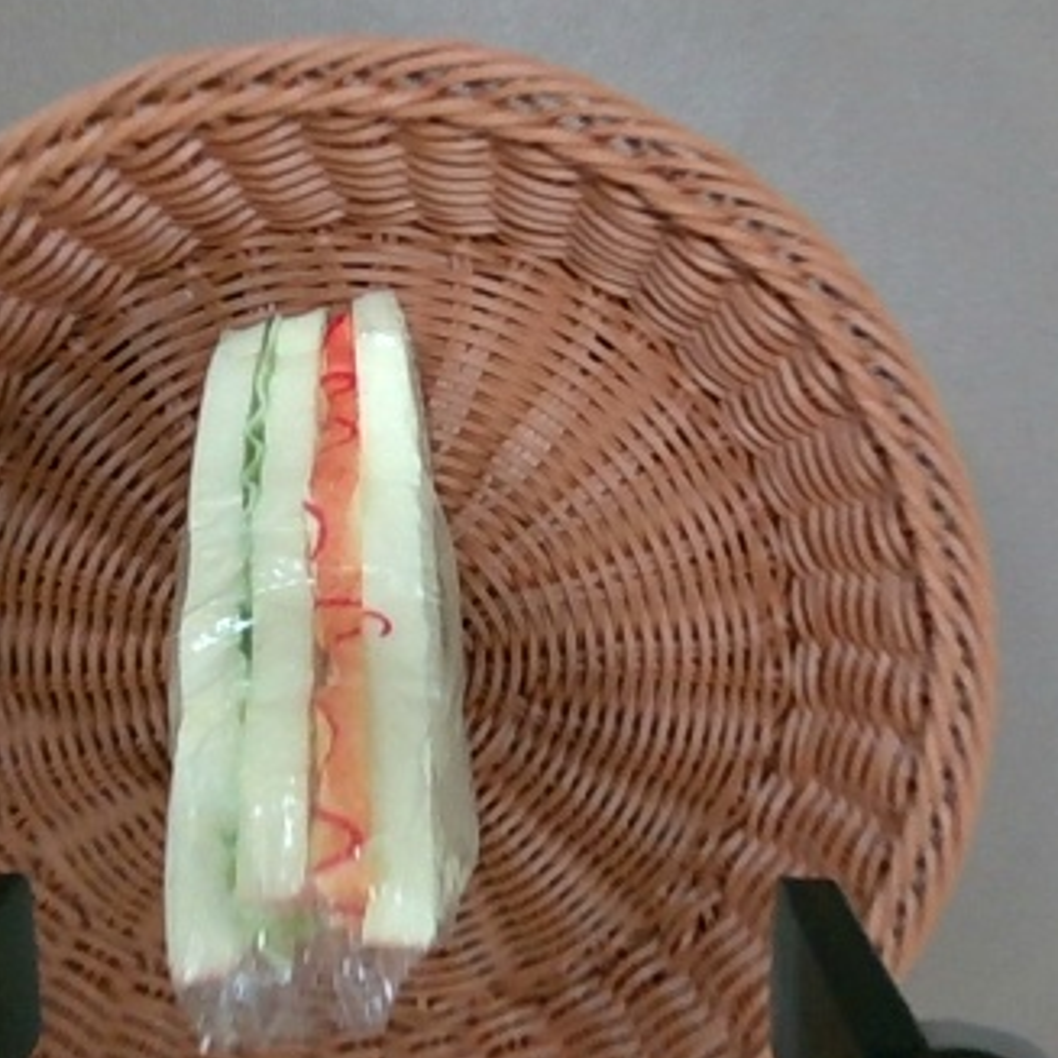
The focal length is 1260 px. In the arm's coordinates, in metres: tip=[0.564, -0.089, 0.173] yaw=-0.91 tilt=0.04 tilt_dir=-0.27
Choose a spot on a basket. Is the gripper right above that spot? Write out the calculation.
Basket: pixel (732, 622)
Going straight down, the gripper lands at: (428, 721)
Gap right in the image ≈ 0.078 m
Gap up in the image ≈ -0.006 m (measured in the arm's xy plane; from this camera angle, the point appears above the landing spot)
Image right, in the arm's axes = (cos(yaw), sin(yaw)) = (cos(-0.91), sin(-0.91)) = (0.614, -0.790)
Image up, in the arm's axes = (-sin(yaw), cos(yaw)) = (0.790, 0.614)
Move = gap right * image right + gap up * image up = 0.078 * (0.614, -0.790) + (-0.006) * (0.790, 0.614) = (0.043, -0.065) m
New position = tip + move = (0.564, -0.089) + (0.043, -0.065) = (0.607, -0.154) m
Length of the move = sqrt(0.043^2 + (-0.065)^2) = 0.078 m
Lined up (within 0.02 m)? 0.078 >= 0.02, so no
